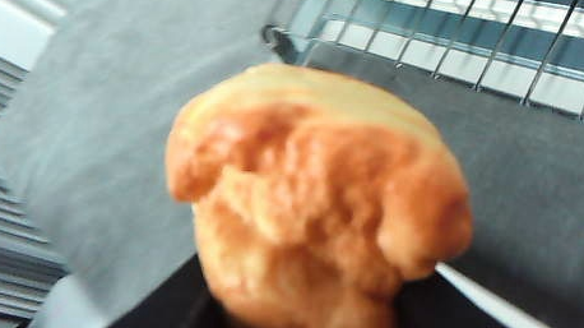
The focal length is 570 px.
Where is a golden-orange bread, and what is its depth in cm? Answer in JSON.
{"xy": [327, 192], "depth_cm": 7.9}
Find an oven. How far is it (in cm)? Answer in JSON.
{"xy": [570, 45], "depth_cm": 29.9}
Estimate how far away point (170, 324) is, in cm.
8.0
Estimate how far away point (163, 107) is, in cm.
53.7
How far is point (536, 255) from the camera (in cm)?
27.8
